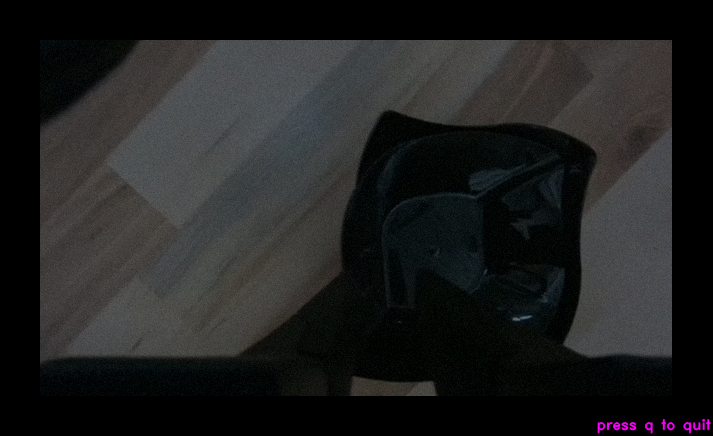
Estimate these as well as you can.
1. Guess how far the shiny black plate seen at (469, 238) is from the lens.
4.5 inches
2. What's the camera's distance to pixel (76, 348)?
6.1 inches
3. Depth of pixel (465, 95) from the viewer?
6.2 inches
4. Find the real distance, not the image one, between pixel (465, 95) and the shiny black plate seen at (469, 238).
3.0 inches
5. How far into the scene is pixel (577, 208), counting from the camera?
4.6 inches
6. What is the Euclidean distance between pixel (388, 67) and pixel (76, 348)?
7.2 inches
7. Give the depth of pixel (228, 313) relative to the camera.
6.2 inches
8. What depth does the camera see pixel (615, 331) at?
6.6 inches
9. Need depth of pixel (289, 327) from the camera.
2.7 inches
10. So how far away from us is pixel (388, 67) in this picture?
6.1 inches
